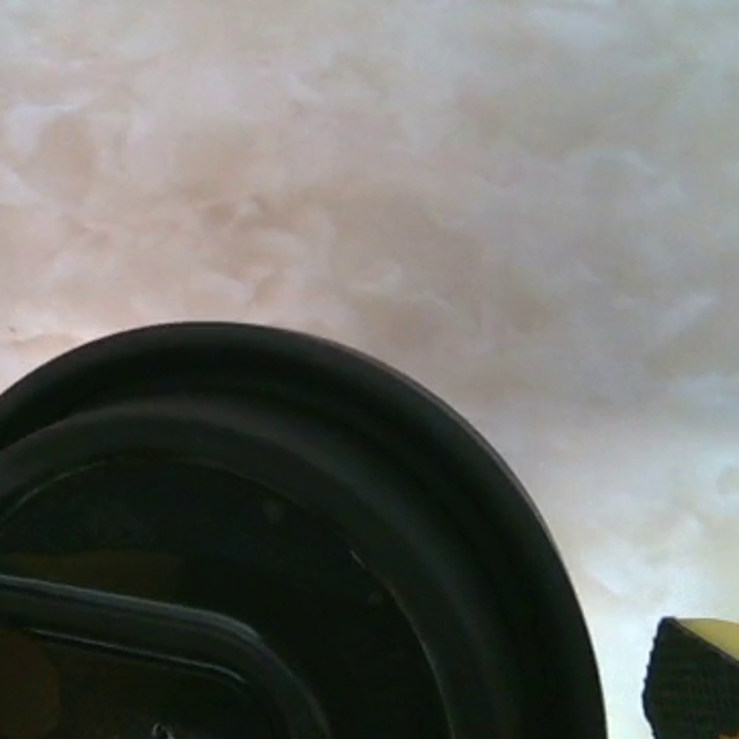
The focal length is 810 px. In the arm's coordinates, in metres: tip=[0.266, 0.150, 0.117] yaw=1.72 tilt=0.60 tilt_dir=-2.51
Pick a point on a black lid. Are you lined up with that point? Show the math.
Black lid: at (218, 584)
Spot straight below the gripper: (261, 660)
Offset right in the image ≈ -0.004 m
Offset up in the image ≈ 0.010 m
Image right, in the arm's axes = (cos(yaw), sin(yaw)) = (cos(1.72), sin(1.72)) = (-0.149, 0.989)
Image up, in the arm's axes = (-sin(yaw), cos(yaw)) = (-0.989, -0.149)
Move = offset right * image right + offset up * image up = -0.004 * (-0.149, 0.989) + 0.010 * (-0.989, -0.149) = (-0.009, -0.005) m
New position = tip + move = (0.266, 0.150) + (-0.009, -0.005) = (0.257, 0.145) m
Distance to move = sqrt((-0.009)^2 + (-0.005)^2) = 0.010 m
Lined up (within 0.02 m)? 0.010 < 0.02, so yes
